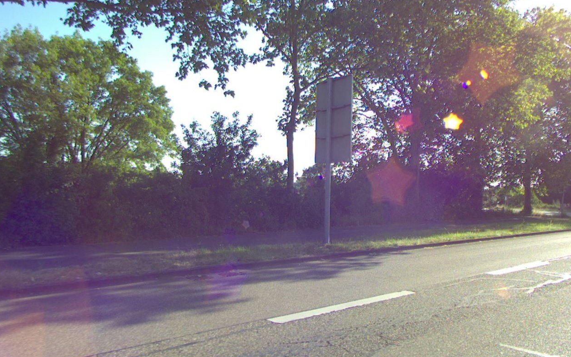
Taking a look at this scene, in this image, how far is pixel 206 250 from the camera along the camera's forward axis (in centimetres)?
1117

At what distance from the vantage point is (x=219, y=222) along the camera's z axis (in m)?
16.7

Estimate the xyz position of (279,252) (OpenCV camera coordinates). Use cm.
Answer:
(-14, 171, 1087)

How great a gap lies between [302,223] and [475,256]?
857cm

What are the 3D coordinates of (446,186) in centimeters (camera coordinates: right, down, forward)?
(1161, 54, 3286)

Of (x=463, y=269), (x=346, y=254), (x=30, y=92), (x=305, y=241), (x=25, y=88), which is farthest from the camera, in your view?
(x=25, y=88)

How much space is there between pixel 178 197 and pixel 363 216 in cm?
1157

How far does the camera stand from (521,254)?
1223 cm

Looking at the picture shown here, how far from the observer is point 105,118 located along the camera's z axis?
5316 centimetres

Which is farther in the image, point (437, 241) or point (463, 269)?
point (437, 241)

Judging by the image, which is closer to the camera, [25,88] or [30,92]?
[30,92]

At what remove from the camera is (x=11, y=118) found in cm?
4225

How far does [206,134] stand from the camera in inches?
829

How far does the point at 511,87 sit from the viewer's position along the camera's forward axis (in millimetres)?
22002

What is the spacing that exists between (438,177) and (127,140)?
3208 centimetres

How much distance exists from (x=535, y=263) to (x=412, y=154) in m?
19.2

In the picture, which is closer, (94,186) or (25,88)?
(94,186)

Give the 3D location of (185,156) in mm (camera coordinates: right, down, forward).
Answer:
(-4394, -943, 19848)

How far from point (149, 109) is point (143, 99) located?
1094 mm

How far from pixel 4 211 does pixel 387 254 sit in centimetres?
973

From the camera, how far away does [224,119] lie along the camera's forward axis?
20107mm

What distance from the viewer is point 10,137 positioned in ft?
41.1

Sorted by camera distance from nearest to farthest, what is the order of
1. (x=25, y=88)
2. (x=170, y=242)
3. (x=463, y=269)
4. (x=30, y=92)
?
1. (x=463, y=269)
2. (x=170, y=242)
3. (x=30, y=92)
4. (x=25, y=88)
